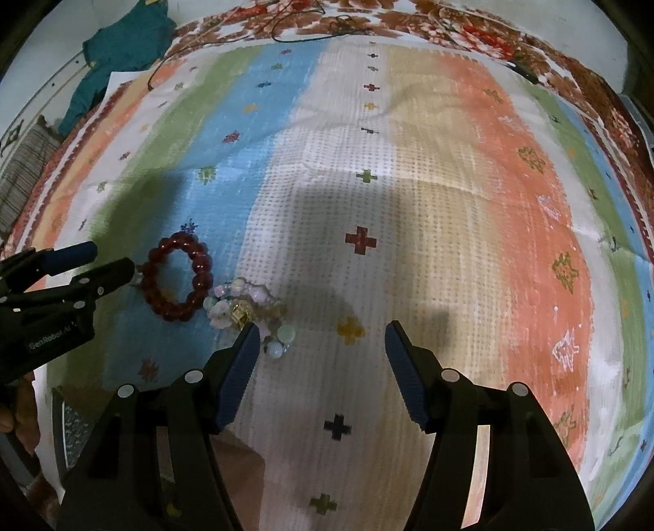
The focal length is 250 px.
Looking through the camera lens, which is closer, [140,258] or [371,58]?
[140,258]

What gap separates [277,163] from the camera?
0.20m

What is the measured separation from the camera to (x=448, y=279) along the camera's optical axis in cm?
15.2

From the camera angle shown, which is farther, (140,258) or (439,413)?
(140,258)

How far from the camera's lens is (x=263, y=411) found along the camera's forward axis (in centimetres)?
13.1

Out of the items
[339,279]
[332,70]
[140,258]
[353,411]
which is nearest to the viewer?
[353,411]

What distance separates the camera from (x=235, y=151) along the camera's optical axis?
213 mm

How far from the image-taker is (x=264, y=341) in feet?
0.48

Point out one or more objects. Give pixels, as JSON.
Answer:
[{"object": "red bead bracelet", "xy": [177, 279]}, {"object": "pale bead bracelet", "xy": [245, 310]}]

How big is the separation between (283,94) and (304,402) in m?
0.31

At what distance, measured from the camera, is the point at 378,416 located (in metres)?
0.12

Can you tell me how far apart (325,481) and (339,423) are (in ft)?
0.14

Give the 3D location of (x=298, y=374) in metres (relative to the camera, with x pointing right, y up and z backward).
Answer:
(-0.017, -0.063, -0.137)

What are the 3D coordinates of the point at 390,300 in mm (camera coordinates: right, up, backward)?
(39, -20, -149)

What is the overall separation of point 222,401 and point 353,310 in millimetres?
96

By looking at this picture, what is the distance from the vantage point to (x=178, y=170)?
21.3cm

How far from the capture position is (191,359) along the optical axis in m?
0.15

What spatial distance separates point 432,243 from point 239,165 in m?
0.17
